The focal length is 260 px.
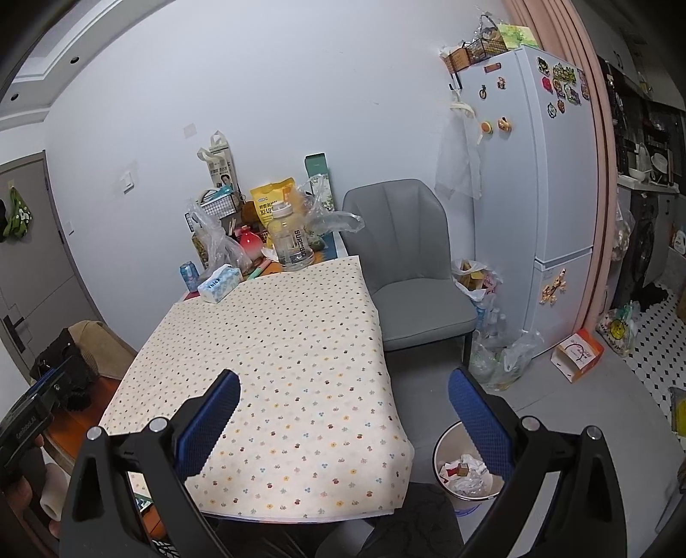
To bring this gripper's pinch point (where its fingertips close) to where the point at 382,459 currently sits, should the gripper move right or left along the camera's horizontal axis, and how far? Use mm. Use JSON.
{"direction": "right", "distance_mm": 50}

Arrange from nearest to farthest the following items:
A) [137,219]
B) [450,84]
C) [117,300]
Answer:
[450,84] < [137,219] < [117,300]

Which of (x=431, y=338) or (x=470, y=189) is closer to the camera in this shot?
(x=431, y=338)

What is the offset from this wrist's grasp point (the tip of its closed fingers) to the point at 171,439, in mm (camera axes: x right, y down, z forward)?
(-57, 10, -67)

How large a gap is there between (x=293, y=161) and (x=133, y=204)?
3.185 feet

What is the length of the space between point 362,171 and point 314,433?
113.3cm

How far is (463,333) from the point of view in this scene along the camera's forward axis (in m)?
0.927

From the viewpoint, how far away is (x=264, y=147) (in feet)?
3.465

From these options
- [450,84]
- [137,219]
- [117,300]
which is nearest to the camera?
[450,84]

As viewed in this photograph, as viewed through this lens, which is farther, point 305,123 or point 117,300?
point 117,300

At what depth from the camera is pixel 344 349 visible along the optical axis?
48.6 centimetres

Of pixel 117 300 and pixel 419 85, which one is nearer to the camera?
pixel 419 85

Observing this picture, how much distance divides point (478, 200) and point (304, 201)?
0.893 metres

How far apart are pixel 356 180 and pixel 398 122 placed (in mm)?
359

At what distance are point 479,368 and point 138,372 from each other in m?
1.293

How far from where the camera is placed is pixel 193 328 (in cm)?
67.8

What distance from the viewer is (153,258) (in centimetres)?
125.0

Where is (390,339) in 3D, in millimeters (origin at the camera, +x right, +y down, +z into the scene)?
(170, 162, 928)

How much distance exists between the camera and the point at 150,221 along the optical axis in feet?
3.759

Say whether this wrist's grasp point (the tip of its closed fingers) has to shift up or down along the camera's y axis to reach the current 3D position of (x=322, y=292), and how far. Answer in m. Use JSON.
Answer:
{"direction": "up", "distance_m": 0.042}

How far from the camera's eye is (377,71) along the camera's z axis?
0.903 metres

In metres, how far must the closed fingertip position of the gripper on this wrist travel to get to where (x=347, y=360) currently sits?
0.339

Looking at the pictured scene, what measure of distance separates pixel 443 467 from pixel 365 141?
4.426 feet

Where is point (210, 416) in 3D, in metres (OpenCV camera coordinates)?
(-0.049, 0.045, 0.081)

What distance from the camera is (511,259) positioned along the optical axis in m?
1.041

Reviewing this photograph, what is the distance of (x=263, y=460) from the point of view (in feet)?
1.022

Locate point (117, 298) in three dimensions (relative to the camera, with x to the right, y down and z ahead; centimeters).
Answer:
(-157.5, 3.0, 133.8)
